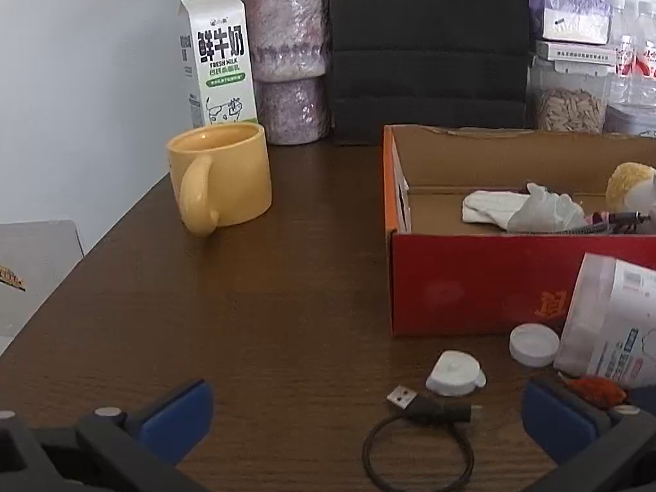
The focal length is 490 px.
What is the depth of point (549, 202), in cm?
31.3
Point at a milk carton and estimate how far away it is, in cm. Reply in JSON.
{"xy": [217, 57], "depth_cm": 53.1}
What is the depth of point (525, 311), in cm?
27.4
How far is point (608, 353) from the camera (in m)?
0.221
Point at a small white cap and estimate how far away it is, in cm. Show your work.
Pixel: (455, 373)
Edges: (430, 373), (484, 373)
Size in pixels = 484 - 430 = 54 px
Real size ≈ 2.9 cm
Distance from the camera = focal length * real size / size in pixels = 490 * 2.9 / 54 = 26.3 cm
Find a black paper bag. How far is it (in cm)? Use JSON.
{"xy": [429, 24], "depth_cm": 55.7}
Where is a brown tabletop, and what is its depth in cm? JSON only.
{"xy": [306, 296], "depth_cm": 33.3}
